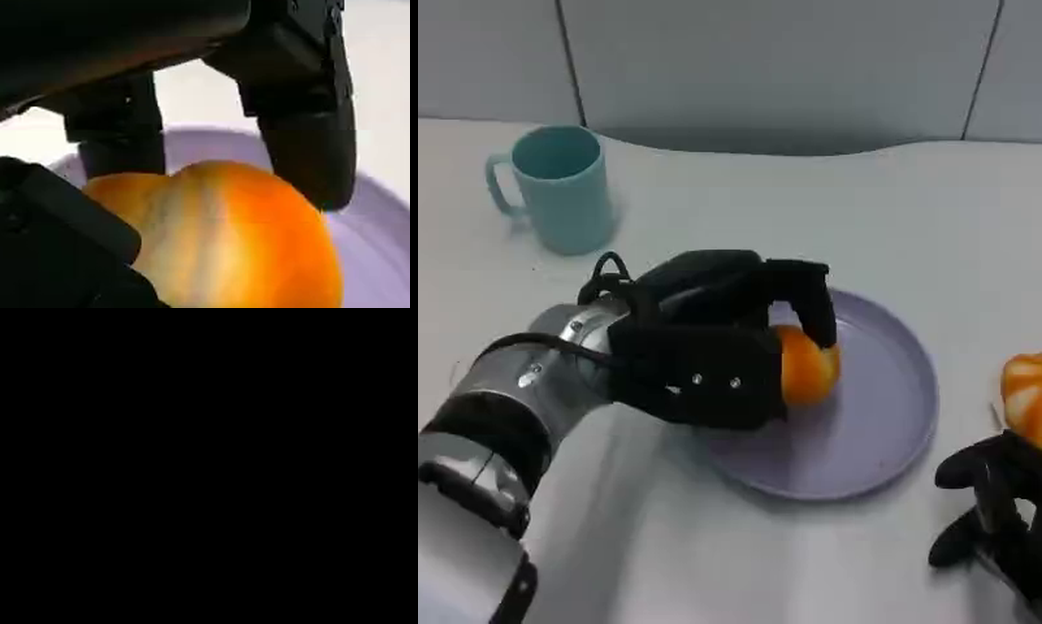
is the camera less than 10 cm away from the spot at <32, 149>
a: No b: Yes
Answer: a
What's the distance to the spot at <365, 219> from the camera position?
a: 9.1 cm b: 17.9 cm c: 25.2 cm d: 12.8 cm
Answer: c
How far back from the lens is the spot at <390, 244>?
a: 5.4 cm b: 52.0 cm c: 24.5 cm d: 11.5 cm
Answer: c
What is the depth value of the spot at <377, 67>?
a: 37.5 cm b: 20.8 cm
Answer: a
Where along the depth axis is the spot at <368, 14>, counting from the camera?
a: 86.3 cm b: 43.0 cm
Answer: b
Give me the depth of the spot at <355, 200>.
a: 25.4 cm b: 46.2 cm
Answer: a
